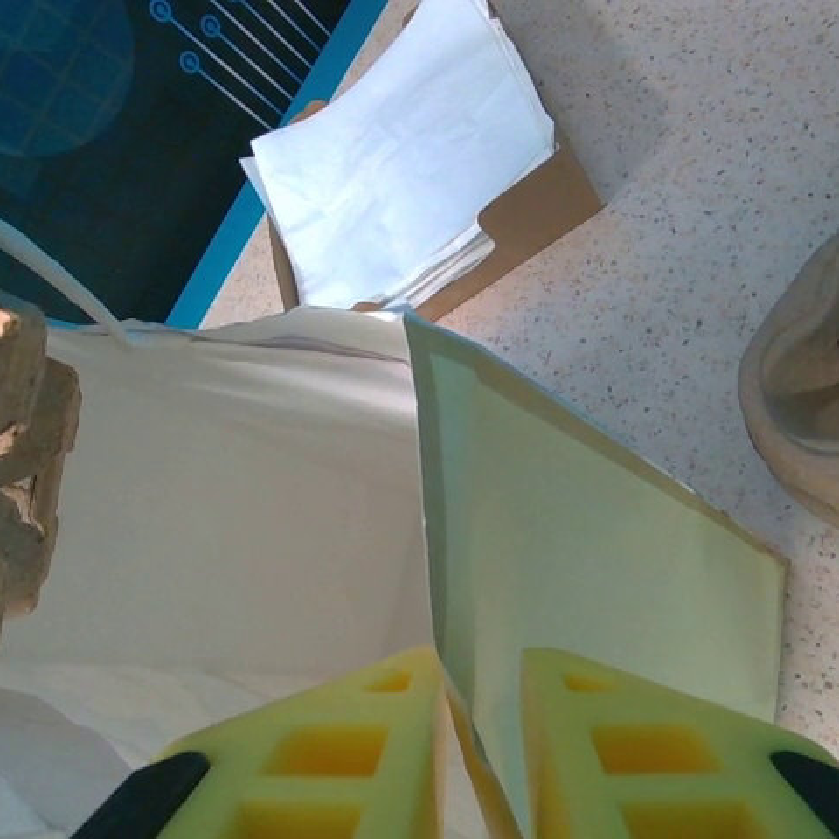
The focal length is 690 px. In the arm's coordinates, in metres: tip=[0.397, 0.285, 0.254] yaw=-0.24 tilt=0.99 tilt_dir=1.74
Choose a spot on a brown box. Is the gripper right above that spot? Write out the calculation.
Brown box: at (554, 200)
Where the gripper would land: (496, 681)
Gap right in the image ≈ -0.072 m (as if seen from straight overhead; perspective puts the point's pixel right of the landing spot)
Gap up in the image ≈ 0.274 m
Image right, in the arm's axes = (cos(yaw), sin(yaw)) = (cos(-0.24), sin(-0.24)) = (0.971, -0.238)
Image up, in the arm's axes = (-sin(yaw), cos(yaw)) = (0.238, 0.971)
Move = gap right · image right + gap up · image up = -0.072 · (0.971, -0.238) + 0.274 · (0.238, 0.971) = (-0.005, 0.283) m
Goal = tip + move = (0.397, 0.285) + (-0.005, 0.283) = (0.392, 0.568) m
Length of the move = √((-0.005)² + 0.283²) = 0.283 m
Lined up (within 0.02 m)? 0.283 ≥ 0.02, so no
